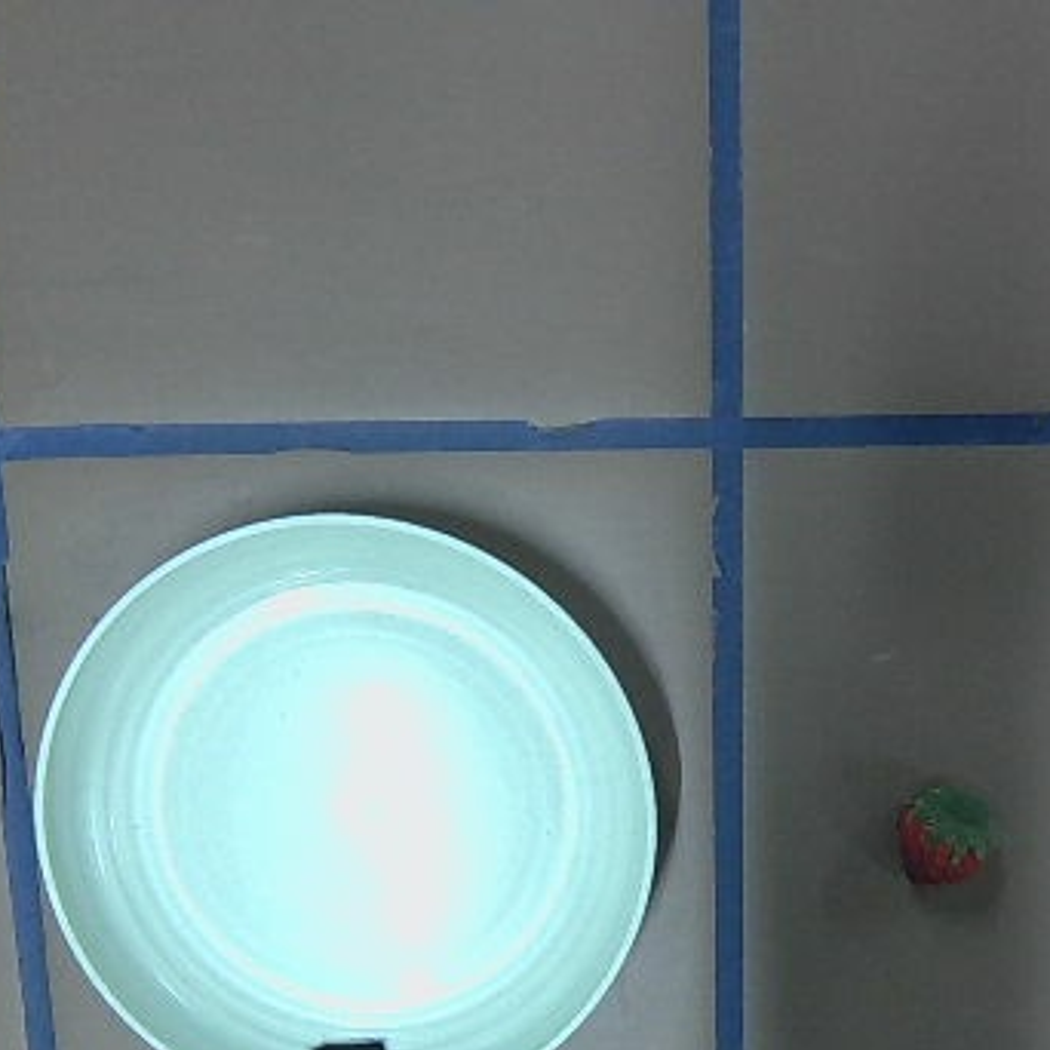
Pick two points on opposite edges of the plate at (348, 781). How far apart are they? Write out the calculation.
Physical span ≈ 19.7 cm
Edge pixels: (39, 790), (654, 833)
Span in the image = √((654 − 39)² + (833 − 790)²) = 617 px
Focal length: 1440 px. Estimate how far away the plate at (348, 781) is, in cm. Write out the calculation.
Distance from the camera = focal length × physical span ÷ span in the image = 1440 × 19.7 ÷ 617 = 46.0 cm
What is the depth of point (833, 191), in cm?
44.4
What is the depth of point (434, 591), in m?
0.454
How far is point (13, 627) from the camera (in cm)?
46.9
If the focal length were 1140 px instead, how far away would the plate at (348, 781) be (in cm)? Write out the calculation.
Distance from the camera = focal length × physical span ÷ span in the image = 1140 × 19.7 ÷ 617 = 36.4 cm
